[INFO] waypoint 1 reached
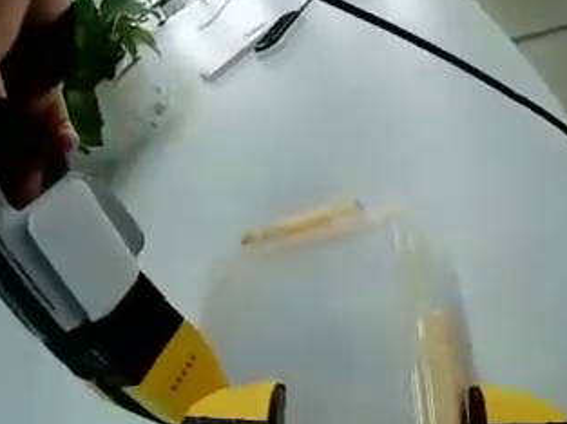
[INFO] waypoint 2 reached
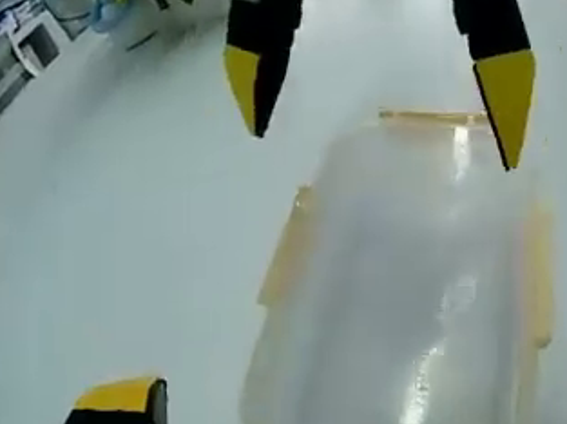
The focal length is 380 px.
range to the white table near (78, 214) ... 36.6 centimetres
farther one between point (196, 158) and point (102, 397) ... Point (196, 158)
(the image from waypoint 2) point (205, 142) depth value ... 36.1 centimetres
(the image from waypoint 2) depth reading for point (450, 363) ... 17.7 centimetres
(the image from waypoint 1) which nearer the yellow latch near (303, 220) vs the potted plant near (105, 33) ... The yellow latch
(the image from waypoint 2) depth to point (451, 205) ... 23.4 centimetres
